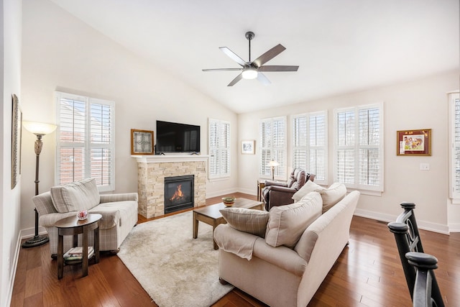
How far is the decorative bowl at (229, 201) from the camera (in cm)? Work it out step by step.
Edges: (221, 199), (235, 199)
Real size ≈ 22.8 cm
Size in the image = 235 - 221 = 14 px
Focal length ≈ 210 px
Depth = focal length * real size / size in the image = 210 * 22.8 / 14 = 342.0 cm
